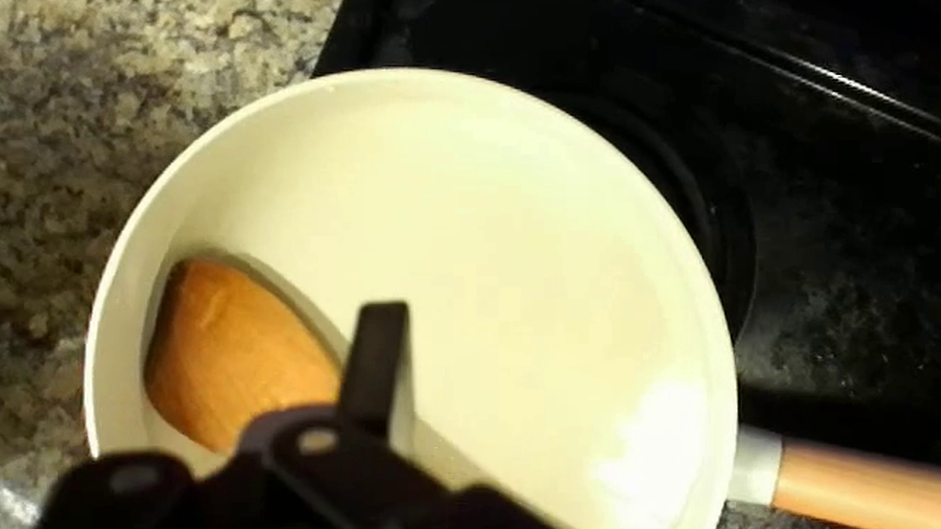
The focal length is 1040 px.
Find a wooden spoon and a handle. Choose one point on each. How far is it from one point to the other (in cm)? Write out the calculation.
Wooden spoon: at (238, 359), depth ≈ 49.2 cm
Handle: at (928, 505), depth ≈ 42.5 cm
Gap across the image ≈ 30.5 cm
Depth gap = 49.2 - 42.5 = 6.7 cm
Straight-line distance = sqrt(gap across the image^2 + depth gap^2) = sqrt(30.5^2 + 6.7^2) = 31.2 cm
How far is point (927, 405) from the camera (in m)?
0.479
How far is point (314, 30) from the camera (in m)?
0.561
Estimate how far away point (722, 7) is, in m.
0.481
